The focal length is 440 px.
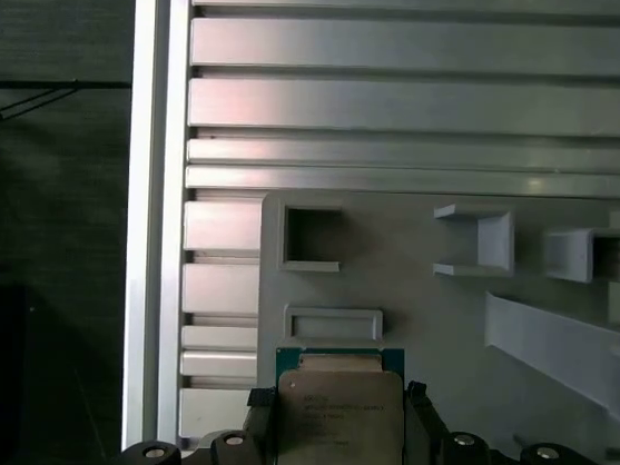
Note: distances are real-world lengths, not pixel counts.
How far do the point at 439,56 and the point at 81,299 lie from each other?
1.12 metres

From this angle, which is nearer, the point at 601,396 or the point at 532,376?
the point at 601,396

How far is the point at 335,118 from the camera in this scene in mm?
283

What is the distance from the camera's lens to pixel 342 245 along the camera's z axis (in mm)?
275

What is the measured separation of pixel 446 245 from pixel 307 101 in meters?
0.13

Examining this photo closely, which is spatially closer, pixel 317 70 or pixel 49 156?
pixel 317 70

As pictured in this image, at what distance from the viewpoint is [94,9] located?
117.3cm

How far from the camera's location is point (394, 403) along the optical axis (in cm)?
14.9

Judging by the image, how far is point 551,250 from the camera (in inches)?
10.55

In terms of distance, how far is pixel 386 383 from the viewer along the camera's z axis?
0.15 m

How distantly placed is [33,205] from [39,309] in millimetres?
272

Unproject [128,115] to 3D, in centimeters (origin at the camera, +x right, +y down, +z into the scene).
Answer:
(-47.4, -30.7, 115.1)

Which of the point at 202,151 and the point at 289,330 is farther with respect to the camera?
the point at 202,151

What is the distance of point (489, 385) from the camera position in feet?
0.89

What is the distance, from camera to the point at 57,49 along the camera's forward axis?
1.17m

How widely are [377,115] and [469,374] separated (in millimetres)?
173

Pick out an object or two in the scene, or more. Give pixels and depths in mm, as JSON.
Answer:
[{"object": "cpu", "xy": [335, 432], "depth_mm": 148}, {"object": "gray fixture plate", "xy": [449, 326], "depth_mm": 273}]

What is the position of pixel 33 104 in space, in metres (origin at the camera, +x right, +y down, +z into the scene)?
(-0.676, -0.315, 1.075)
